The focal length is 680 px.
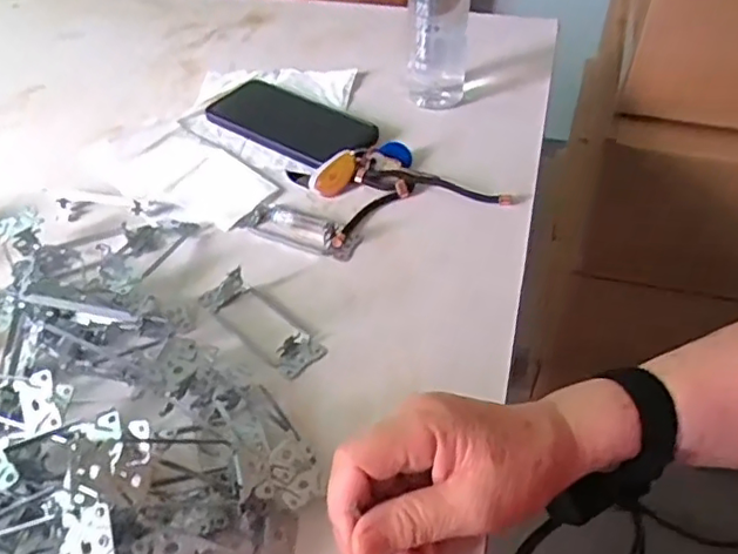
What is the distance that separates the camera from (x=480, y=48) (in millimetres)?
829

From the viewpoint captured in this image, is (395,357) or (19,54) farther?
(19,54)

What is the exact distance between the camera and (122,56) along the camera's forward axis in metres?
0.763

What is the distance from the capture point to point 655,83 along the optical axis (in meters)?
0.736

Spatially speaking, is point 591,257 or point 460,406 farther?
point 591,257

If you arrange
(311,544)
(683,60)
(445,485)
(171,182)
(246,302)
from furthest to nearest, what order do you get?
(683,60) → (171,182) → (246,302) → (311,544) → (445,485)

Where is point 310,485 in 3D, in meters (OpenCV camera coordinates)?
(-0.033, 0.119, 0.389)

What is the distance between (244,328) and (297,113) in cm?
26.2

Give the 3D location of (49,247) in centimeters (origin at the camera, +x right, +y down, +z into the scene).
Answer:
(-24.2, -2.3, 51.7)

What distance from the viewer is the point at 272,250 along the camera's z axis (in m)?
0.540

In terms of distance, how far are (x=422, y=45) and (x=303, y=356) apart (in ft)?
1.056

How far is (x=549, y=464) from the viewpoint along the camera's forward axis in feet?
1.111

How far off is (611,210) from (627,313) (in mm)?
196

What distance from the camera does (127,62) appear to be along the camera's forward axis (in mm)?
757

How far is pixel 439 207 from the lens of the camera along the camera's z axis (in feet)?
1.845

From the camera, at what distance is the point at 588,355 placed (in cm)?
96.5

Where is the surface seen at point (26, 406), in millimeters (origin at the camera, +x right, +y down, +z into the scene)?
(-183, 69, 365)

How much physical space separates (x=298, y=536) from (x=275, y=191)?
12.00 inches

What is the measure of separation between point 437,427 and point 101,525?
6.38 inches

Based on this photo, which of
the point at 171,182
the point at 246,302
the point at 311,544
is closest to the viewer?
the point at 311,544

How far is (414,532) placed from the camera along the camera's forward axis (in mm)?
327

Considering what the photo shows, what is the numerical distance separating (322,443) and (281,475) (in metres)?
0.037

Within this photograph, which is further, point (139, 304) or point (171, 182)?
point (171, 182)
